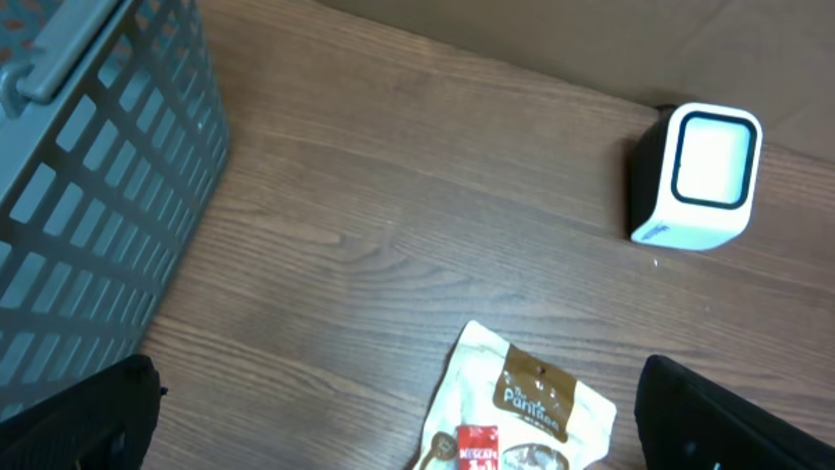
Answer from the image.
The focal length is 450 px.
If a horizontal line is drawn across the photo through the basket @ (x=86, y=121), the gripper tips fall below it.
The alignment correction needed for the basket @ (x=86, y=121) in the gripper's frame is 14.3 cm left and 2.1 cm up.
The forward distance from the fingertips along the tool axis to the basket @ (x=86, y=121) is 13.9 cm.
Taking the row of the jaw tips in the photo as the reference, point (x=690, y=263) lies above it.
